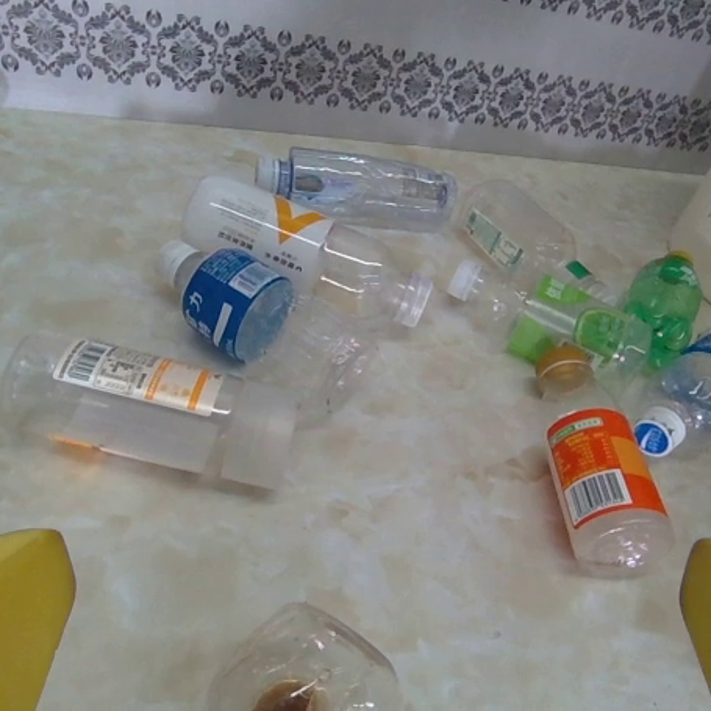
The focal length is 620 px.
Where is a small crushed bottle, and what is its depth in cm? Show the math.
Pixel: (363, 191)
Endpoints: (255, 175), (453, 203)
Span in the image = √((453 - 255)² + (203 - 175)²) = 200 px
Physical span ≈ 18.3 cm
Depth = focal length × physical span / span in the image = 620 × 18.3 / 200 = 56.7 cm
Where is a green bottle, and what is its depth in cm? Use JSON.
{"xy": [666, 292], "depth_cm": 52.2}
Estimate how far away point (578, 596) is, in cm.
36.6
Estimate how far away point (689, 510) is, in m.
0.436
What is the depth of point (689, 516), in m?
0.432
